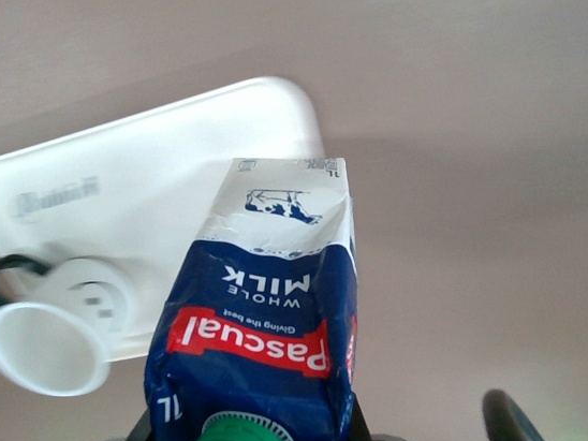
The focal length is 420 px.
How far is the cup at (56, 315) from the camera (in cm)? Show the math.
True size ≈ 11.2 cm
Endpoints: (53, 395), (59, 264)
Size in pixels = √((59 - 53)² + (395 - 264)²) = 131 px
Depth = focal length · true size / size in pixels = 420 · 11.2 / 131 = 35.9 cm
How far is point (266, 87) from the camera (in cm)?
31.0
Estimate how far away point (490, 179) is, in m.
0.336
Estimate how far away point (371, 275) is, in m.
0.383
